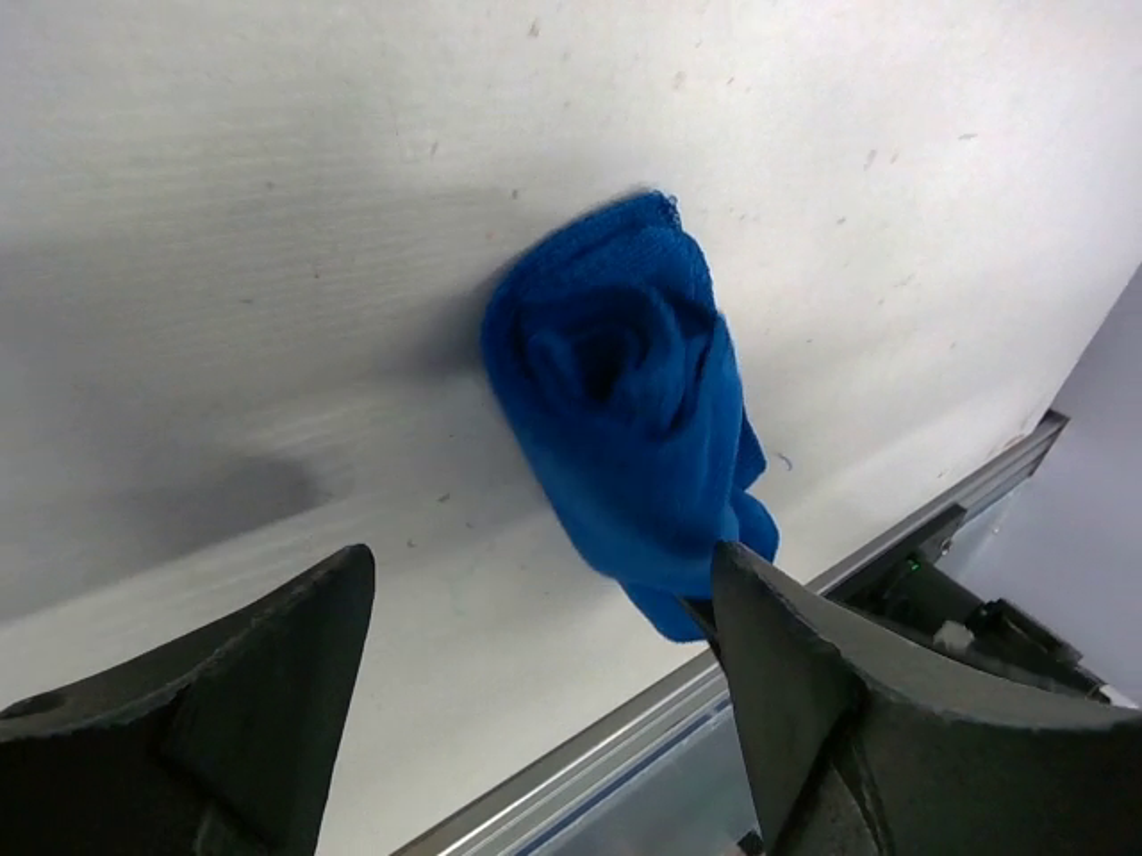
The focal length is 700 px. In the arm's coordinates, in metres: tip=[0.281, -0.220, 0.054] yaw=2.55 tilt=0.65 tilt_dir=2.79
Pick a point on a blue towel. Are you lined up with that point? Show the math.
Blue towel: pixel (604, 337)
Where the gripper would land, going straight down: (446, 442)
Gap right in the image ≈ 0.035 m
Gap up in the image ≈ 0.026 m
Image right, in the arm's axes = (cos(yaw), sin(yaw)) = (cos(2.55), sin(2.55)) = (-0.830, 0.558)
Image up, in the arm's axes = (-sin(yaw), cos(yaw)) = (-0.558, -0.830)
Move = gap right × image right + gap up × image up = 0.035 × (-0.830, 0.558) + 0.026 × (-0.558, -0.830) = (-0.044, -0.002) m
New position = tip + move = (0.281, -0.220) + (-0.044, -0.002) = (0.237, -0.222) m
Length of the move = √((-0.044)² + (-0.002)²) = 0.044 m
Lined up (within 0.02 m)? 0.044 ≥ 0.02, so no
